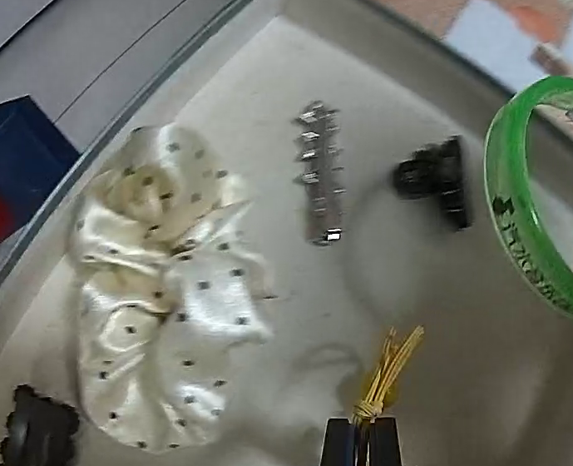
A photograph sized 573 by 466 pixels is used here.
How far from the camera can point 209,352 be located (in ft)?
0.49

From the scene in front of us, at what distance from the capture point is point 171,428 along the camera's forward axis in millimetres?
152

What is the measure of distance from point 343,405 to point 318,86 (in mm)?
137

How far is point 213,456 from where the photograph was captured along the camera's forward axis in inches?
6.45

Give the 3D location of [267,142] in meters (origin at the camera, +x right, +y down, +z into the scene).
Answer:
(-0.008, -0.037, 0.210)

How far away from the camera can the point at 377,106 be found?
0.22 meters

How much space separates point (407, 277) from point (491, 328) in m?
0.04

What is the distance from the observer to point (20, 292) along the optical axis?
163 millimetres

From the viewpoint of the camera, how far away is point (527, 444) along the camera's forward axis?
180 millimetres

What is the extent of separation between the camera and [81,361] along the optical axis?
0.491 ft

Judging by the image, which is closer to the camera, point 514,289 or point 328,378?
point 328,378

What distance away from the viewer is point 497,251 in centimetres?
20.8

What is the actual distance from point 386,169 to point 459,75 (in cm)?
5.3

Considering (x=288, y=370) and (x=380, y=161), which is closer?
(x=288, y=370)

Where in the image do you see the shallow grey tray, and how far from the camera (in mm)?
[225, 83], 218 mm

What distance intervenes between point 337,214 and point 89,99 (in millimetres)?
789

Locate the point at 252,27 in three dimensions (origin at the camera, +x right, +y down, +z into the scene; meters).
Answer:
(-0.018, -0.093, 0.220)

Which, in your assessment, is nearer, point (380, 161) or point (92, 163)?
point (92, 163)
